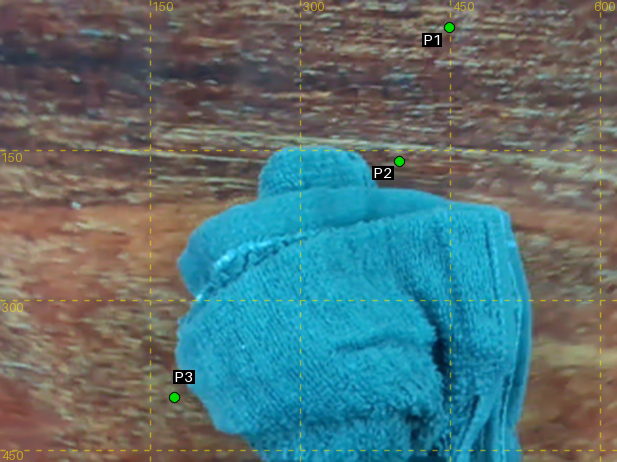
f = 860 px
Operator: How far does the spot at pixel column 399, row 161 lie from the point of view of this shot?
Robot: 308 mm
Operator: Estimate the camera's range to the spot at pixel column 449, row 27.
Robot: 314 mm
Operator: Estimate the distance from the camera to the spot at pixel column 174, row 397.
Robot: 301 mm
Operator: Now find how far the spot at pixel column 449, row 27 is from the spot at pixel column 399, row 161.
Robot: 53 mm
